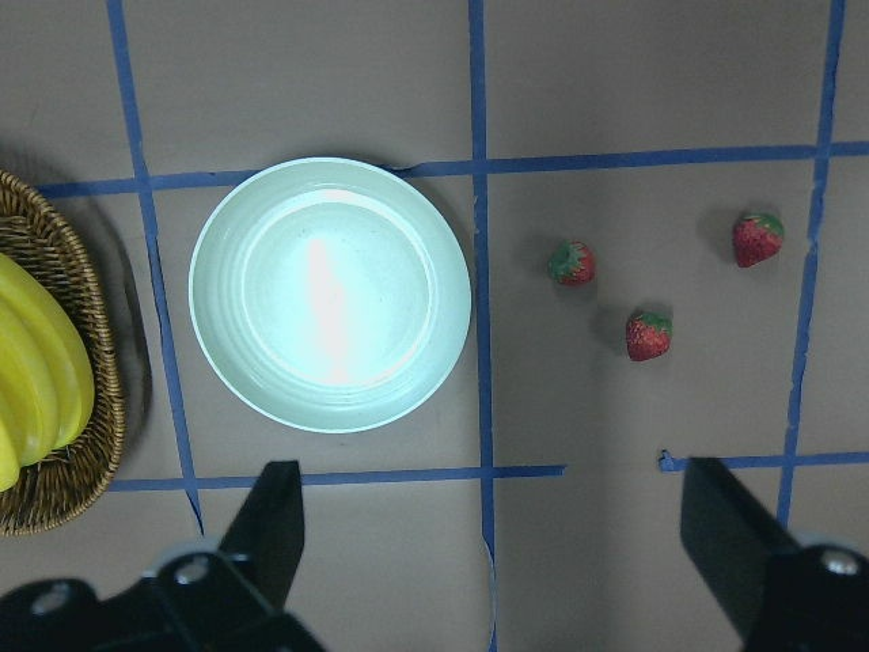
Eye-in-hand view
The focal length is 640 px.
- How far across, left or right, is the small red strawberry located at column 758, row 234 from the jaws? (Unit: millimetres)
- Should be 194 millimetres right.
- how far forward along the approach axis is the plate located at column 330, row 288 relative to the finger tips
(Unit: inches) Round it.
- 12 inches from the fingertips.
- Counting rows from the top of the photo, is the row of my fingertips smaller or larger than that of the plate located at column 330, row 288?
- The row number is larger for the fingertips.
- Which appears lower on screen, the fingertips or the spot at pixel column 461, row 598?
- In the picture, the spot at pixel column 461, row 598 appears lower than the fingertips.
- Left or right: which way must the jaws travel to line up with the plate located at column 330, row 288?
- Confirmed: left.
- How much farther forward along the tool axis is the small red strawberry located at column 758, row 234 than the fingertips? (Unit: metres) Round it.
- I'd say 0.29 metres.
